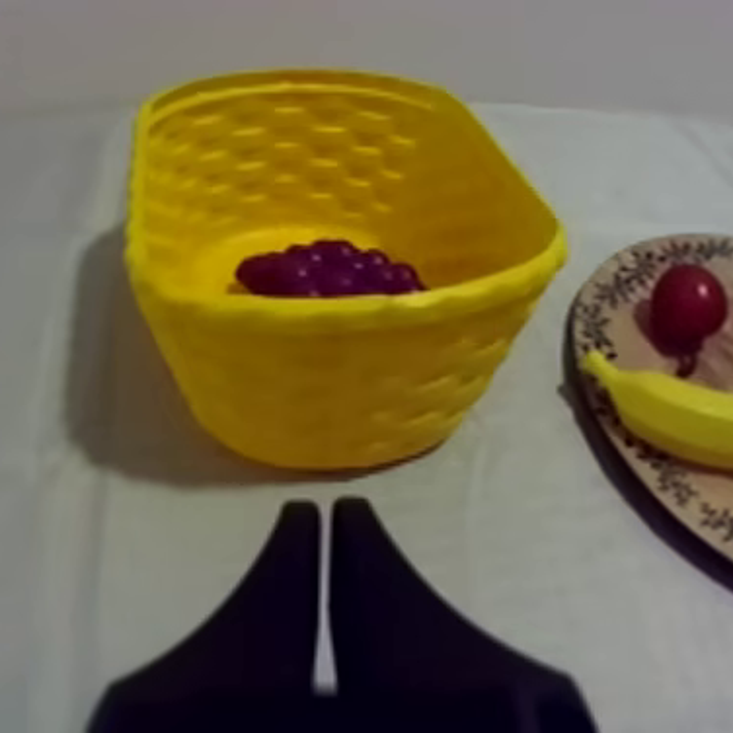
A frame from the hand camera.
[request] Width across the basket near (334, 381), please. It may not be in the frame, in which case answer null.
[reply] Approx. 0.176 meters
